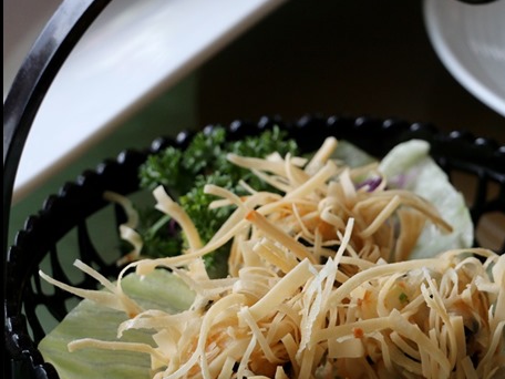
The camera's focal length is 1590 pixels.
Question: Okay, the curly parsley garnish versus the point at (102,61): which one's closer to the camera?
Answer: The curly parsley garnish

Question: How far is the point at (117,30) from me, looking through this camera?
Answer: Approximately 65.4 centimeters

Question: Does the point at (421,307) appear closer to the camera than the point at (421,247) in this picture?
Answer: Yep

